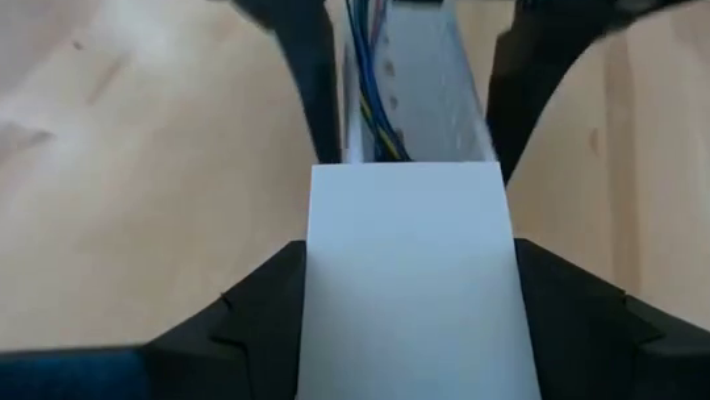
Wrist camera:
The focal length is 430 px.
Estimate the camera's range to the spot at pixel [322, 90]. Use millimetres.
Depth: 147 mm.

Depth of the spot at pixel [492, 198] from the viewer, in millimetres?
Roughly 103 mm from the viewpoint.

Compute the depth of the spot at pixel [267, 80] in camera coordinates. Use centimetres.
Approximately 23.9 cm.

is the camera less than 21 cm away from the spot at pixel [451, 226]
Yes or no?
Yes.

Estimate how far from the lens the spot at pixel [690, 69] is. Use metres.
0.243 m from the camera.

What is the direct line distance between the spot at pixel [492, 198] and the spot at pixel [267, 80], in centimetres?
Roughly 17.2 cm in a straight line.

